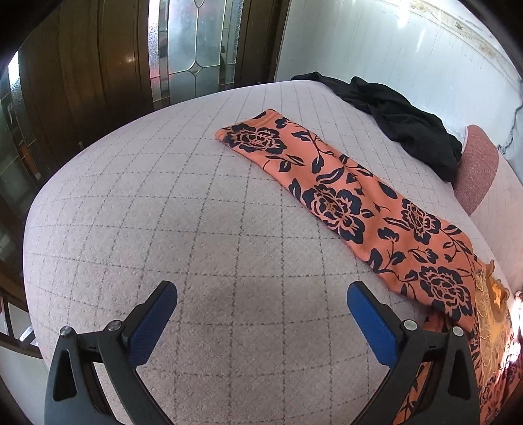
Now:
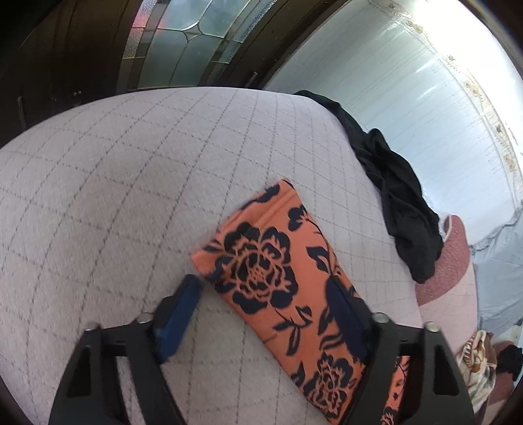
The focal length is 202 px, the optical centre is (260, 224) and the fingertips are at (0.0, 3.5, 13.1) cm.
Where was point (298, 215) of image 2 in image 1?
[283, 121]
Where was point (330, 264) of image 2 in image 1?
[313, 139]
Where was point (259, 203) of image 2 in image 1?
[254, 119]
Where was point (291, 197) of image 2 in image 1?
[275, 115]
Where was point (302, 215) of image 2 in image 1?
[286, 121]
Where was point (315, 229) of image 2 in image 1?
[297, 125]
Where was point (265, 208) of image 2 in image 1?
[258, 120]
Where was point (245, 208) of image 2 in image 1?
[245, 120]
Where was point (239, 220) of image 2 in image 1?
[240, 123]
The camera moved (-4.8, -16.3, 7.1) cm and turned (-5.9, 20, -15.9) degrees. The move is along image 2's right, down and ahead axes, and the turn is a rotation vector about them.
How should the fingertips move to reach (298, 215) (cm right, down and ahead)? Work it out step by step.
Same point in image 1: (283, 121)
Lens distortion: too large to triangulate
Estimated depth ≈ 17.9 cm
Right of the camera = (x - centre x) × depth / focal length = (298 - 260) × 17.9 / 202 = 3.4 cm
Down from the camera = (y - centre y) × depth / focal length = (215 - 224) × 17.9 / 202 = -0.8 cm
Offset = (right, down, depth) - fingertips = (3.4, -0.8, 17.9) - (0.0, 3.5, 13.1) = (3.4, -4.3, 4.8) cm
Between the fingers? no
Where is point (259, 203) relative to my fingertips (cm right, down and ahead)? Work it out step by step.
Same point in image 1: (254, 119)
Lens distortion: too large to triangulate
Estimated depth ≈ 15.7 cm
Right of the camera = (x - centre x) × depth / focal length = (259 - 260) × 15.7 / 202 = -0.1 cm
Down from the camera = (y - centre y) × depth / focal length = (203 - 224) × 15.7 / 202 = -1.6 cm
Offset = (right, down, depth) - fingertips = (-0.1, -1.6, 15.7) - (0.0, 3.5, 13.1) = (-0.1, -5.1, 2.6) cm
Between the fingers? no
